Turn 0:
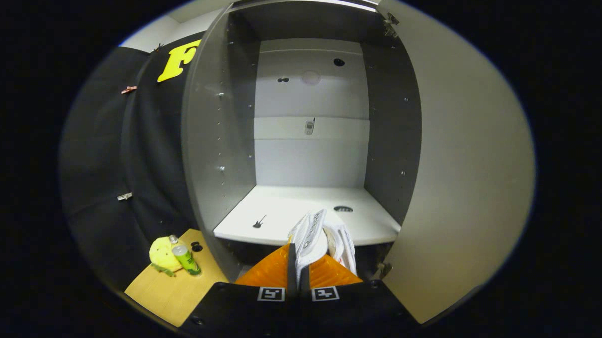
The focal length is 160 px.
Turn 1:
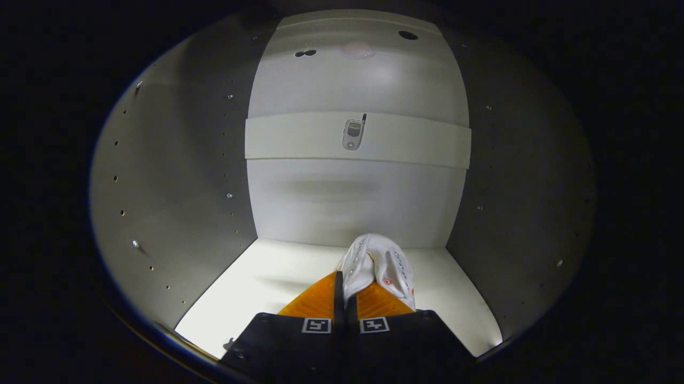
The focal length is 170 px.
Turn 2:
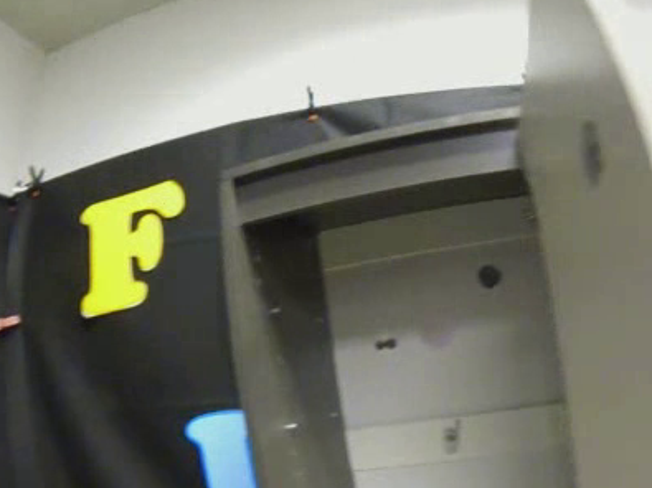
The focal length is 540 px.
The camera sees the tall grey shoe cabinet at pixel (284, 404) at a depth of 25 inches.
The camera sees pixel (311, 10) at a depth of 53 inches.
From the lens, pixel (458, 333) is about 31 inches away.
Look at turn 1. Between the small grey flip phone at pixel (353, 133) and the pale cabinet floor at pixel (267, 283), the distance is 10 inches.
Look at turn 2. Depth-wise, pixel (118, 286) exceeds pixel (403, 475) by 15 inches.
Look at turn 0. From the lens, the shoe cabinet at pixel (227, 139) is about 12 inches away.
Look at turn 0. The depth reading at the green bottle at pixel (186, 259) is 13 inches.
